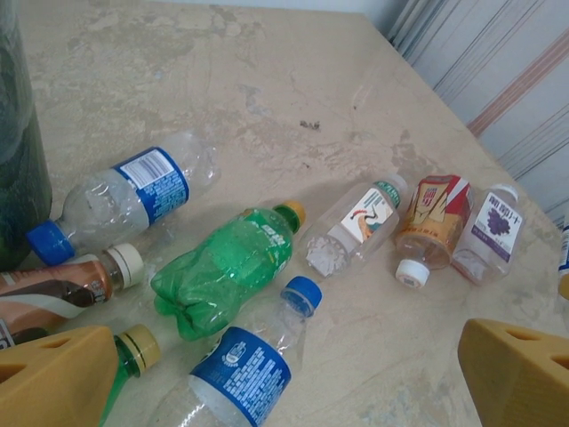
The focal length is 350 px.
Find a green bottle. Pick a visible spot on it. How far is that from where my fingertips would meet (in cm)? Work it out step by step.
Where the fingertips would meet: at (283, 337), depth ≈ 9.4 cm
Green bottle: at (227, 267), depth ≈ 24.9 cm
Forward = object depth - fingertip depth = 24.9 - 9.4 = 15.5 cm
Right of the fingertips ≈ -3.9 cm
Down from the fingertips ≈ 0.6 cm
Straight-line distance = sqrt(forward^2 + right^2 + down^2) = sqrt(15.5^2 + (-3.9)^2 + 0.6^2) = 16.0 cm
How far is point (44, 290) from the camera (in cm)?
21.0
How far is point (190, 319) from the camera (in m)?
0.227
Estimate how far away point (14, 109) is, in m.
0.180
